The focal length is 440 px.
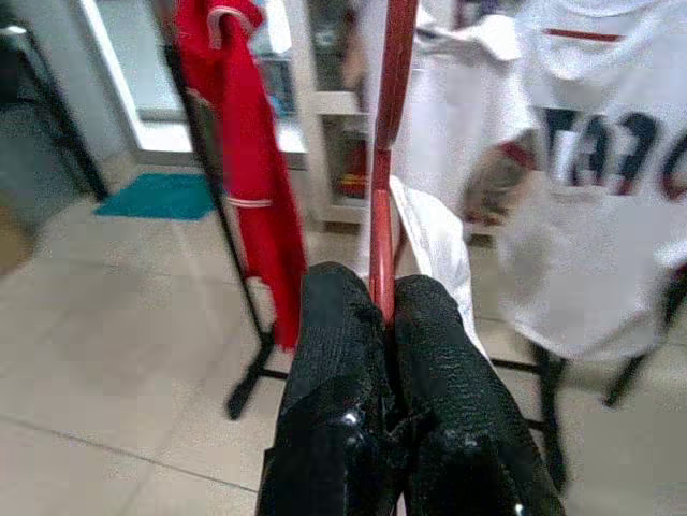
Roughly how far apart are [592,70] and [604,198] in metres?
0.16

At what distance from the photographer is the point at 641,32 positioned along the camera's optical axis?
0.47 metres

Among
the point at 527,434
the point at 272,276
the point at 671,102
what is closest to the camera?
the point at 527,434

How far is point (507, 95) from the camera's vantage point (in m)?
0.46

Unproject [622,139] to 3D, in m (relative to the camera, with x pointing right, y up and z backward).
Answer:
(0.337, 0.137, -0.522)

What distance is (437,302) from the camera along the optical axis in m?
0.08

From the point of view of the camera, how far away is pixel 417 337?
0.230ft

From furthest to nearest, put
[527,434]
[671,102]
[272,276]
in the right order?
[272,276] → [671,102] → [527,434]

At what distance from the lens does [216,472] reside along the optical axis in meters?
0.87

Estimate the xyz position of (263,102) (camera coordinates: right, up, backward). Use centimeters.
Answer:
(-9.9, 18.3, -52.7)

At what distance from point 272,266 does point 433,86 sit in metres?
0.37

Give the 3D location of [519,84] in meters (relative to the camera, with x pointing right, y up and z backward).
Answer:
(0.186, 0.178, -0.458)

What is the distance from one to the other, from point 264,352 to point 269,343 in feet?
0.10

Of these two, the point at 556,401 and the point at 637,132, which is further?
the point at 556,401

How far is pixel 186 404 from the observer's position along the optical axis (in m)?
1.00

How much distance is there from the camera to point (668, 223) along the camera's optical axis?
0.51 meters

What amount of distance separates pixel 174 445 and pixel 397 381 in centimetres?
101.2

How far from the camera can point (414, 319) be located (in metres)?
0.07

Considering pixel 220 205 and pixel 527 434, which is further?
pixel 220 205

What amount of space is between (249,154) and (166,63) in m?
0.25

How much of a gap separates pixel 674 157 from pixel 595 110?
10.4cm

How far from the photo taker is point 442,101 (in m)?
0.54
